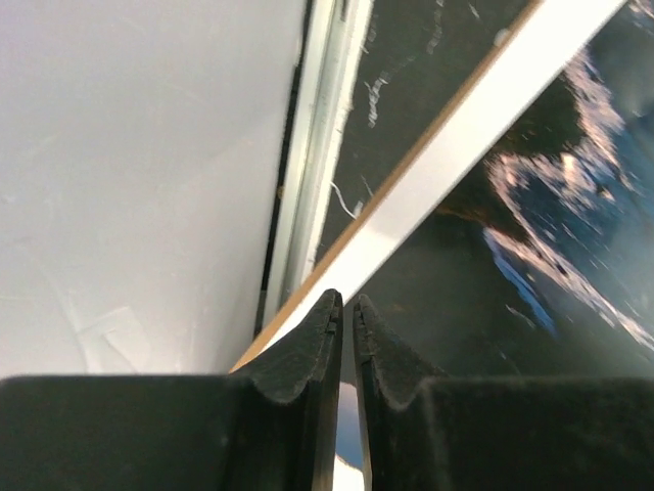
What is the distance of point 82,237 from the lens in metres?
0.16

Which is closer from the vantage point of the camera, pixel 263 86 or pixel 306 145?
pixel 263 86

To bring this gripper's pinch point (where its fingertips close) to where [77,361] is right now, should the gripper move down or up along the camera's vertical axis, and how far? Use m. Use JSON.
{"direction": "down", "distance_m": 0.028}

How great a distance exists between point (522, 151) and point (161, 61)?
0.13 metres

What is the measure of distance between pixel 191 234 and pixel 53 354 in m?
0.07

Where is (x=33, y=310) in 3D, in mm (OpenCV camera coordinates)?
(-100, 22, 155)

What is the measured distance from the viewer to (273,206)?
0.920ft

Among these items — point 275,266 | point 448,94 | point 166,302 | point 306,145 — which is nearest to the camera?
point 448,94

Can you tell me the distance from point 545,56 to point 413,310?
11.0cm

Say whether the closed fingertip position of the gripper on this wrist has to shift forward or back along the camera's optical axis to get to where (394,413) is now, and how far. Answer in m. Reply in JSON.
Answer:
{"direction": "back", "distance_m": 0.108}

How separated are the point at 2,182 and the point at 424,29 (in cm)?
13.8

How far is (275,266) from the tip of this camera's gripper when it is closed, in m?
0.15

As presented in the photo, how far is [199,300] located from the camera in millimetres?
242

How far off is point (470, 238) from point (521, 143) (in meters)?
0.04

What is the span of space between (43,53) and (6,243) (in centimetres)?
5.7

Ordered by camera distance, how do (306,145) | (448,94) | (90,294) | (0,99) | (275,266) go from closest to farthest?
(0,99), (448,94), (90,294), (306,145), (275,266)

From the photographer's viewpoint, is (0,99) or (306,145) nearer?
(0,99)

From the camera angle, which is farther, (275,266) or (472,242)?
(275,266)

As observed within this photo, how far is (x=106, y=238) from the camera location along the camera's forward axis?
168 mm

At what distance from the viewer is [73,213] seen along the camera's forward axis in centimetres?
15.2

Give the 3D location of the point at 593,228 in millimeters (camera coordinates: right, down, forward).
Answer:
(89, -6, 142)

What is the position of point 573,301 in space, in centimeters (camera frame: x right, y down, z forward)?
(8.9, 2.0, 15.3)

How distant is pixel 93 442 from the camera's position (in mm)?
31

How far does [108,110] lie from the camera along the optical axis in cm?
14.8

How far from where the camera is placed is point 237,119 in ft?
0.69

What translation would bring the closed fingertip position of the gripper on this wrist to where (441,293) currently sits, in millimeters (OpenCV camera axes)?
(41, 0, 31)

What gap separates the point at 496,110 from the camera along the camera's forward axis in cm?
12.9
